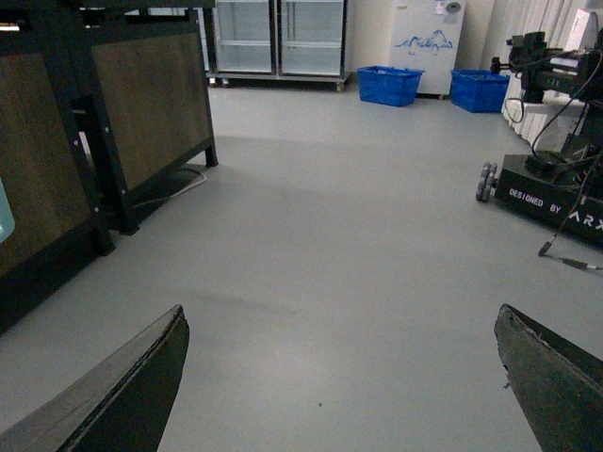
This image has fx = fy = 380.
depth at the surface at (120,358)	7.7 cm
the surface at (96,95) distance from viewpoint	105.5 cm
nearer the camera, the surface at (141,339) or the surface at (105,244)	the surface at (141,339)
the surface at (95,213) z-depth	108.3 cm
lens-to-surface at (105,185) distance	115.6 cm
